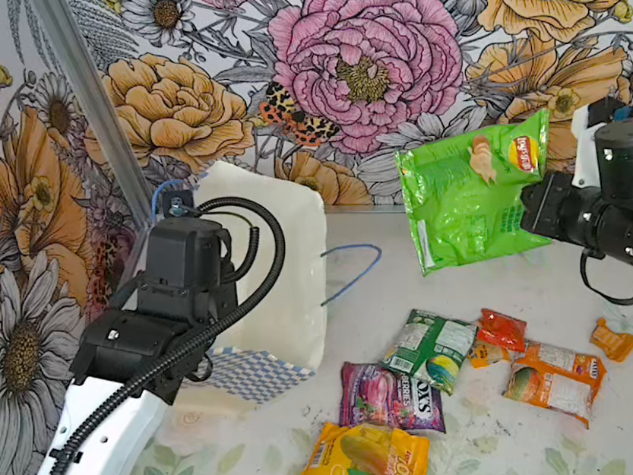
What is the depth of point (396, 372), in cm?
94.5
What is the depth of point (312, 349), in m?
0.770
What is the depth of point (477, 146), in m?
0.684
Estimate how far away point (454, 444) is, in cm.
90.8
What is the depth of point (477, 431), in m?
0.922
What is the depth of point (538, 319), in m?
1.058
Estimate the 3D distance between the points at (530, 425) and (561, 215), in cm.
47.6
